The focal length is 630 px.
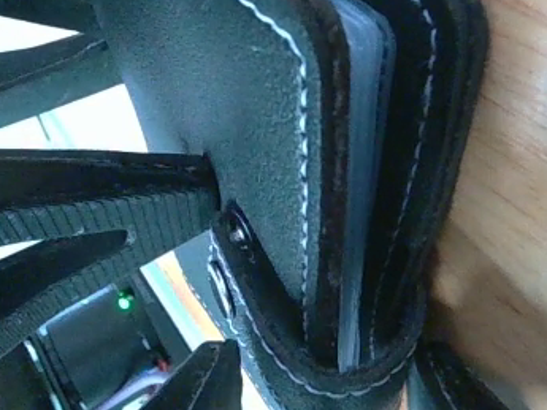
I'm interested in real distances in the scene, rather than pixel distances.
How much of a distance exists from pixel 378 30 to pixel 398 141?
0.012 metres

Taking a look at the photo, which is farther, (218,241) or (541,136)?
(218,241)

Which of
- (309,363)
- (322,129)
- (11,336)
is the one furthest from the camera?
(11,336)

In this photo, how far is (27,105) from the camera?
5.56 inches

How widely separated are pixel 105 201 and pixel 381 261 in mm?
41

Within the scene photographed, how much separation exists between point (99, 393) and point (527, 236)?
39.0 centimetres

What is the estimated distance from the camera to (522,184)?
0.060m

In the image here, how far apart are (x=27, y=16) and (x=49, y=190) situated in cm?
4.9

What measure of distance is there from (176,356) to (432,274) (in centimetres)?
33.1

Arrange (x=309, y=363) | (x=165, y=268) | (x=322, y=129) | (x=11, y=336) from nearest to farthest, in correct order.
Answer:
(x=322, y=129) < (x=309, y=363) < (x=11, y=336) < (x=165, y=268)

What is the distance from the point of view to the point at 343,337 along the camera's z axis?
78mm

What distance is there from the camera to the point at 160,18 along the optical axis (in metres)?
0.080

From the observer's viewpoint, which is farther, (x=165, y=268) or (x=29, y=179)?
(x=165, y=268)

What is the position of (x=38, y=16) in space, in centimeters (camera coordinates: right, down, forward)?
(-4.6, -3.7, 12.2)

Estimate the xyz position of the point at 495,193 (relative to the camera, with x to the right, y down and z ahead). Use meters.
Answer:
(0.023, -0.001, 0.064)

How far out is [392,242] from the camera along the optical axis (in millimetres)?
73

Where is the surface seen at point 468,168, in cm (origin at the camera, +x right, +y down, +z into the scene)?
(2.1, -0.4, 6.6)

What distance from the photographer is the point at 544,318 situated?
0.220ft

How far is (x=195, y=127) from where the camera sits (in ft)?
0.308

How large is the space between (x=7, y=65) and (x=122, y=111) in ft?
0.342

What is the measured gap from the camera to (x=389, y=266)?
7.5cm

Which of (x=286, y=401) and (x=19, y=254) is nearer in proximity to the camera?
(x=286, y=401)

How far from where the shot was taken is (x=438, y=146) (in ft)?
0.203
